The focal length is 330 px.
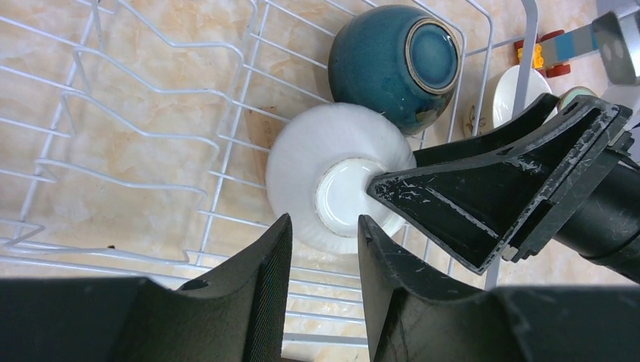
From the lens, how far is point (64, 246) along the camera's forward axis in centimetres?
23.0

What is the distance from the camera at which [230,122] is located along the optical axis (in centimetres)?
28.1

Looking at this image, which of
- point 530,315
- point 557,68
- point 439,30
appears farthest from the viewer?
point 557,68

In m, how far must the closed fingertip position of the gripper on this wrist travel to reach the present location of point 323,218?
0.054

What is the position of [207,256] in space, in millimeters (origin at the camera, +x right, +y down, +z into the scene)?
(-99, 63, 271)

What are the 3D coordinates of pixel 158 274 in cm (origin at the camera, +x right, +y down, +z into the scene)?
(-13.2, 7.4, 25.6)

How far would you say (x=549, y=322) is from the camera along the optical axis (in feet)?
0.104

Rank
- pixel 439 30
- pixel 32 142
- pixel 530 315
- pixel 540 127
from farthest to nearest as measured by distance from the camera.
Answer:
pixel 439 30
pixel 32 142
pixel 540 127
pixel 530 315

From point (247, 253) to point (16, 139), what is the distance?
227 millimetres

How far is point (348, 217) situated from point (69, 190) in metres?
0.200

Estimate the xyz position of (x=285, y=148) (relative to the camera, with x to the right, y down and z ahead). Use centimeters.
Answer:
(-2.7, -2.2, 22.0)

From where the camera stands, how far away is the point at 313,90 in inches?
12.44

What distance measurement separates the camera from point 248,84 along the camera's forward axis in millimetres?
289

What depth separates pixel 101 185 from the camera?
24.0 cm

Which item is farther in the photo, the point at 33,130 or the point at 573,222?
the point at 33,130

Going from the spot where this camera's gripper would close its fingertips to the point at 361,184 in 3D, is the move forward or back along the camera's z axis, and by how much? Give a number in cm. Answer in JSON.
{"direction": "forward", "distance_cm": 5.7}

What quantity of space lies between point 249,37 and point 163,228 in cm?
17.8

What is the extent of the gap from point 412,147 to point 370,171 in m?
0.179

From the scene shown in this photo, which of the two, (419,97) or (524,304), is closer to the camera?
(524,304)

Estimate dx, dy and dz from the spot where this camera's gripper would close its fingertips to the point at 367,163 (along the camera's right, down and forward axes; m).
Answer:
(0.027, -0.030, 0.056)

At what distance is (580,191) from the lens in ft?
0.526

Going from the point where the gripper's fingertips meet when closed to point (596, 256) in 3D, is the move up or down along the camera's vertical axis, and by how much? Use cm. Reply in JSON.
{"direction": "down", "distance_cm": 2.4}

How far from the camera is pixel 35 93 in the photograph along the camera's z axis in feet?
0.734

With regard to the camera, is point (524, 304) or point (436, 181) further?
point (436, 181)

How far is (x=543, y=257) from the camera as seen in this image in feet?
1.553

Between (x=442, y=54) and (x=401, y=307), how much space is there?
25.1cm

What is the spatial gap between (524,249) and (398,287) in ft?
0.475
